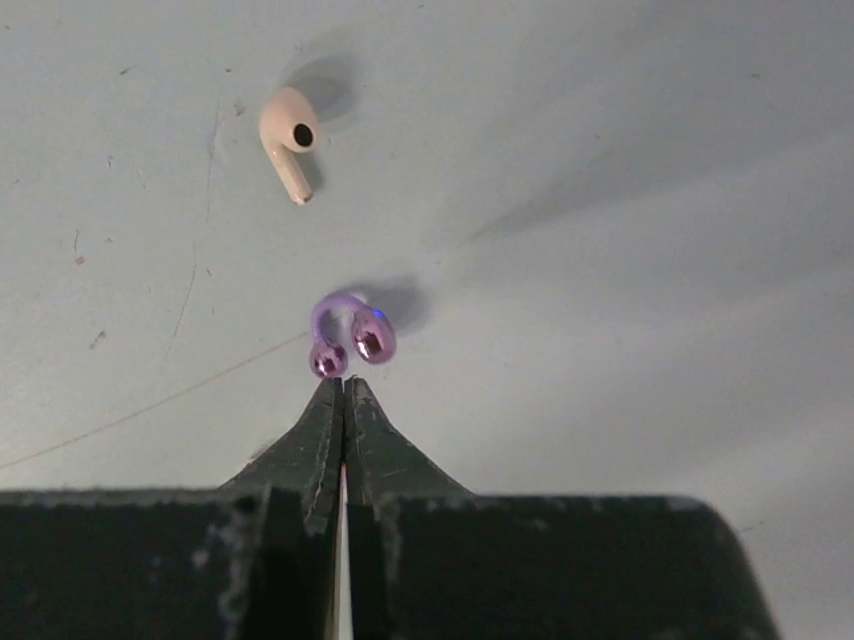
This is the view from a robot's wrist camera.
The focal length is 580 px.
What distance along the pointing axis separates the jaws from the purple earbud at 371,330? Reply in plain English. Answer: Projected onto the approach axis, the distance from the fingertips to the purple earbud at 371,330 comes to 3.2 cm.
